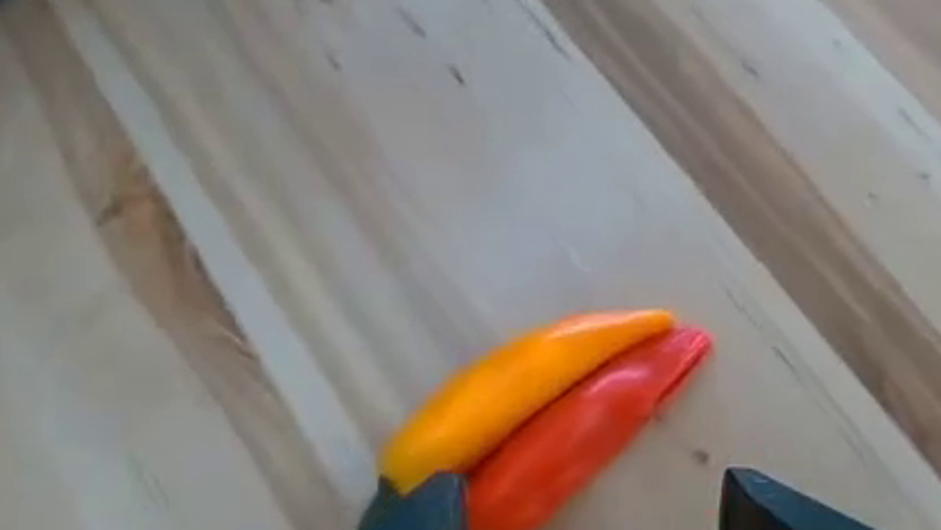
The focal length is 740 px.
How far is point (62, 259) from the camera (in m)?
0.15
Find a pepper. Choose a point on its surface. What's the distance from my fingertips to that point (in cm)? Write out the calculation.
Where the fingertips would meet: pixel (610, 501), depth: about 10.9 cm
Pepper: pixel (577, 433), depth: about 12.2 cm
Forward = object depth - fingertip depth = 12.2 - 10.9 = 1.3 cm
Right of the fingertips: about -0.4 cm
Down from the fingertips: about -0.9 cm
Straight-line distance = sqrt(forward^2 + right^2 + down^2) = sqrt(1.3^2 + (-0.4)^2 + (-0.9)^2) = 1.6 cm
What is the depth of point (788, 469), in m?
0.13
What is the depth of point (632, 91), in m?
0.15
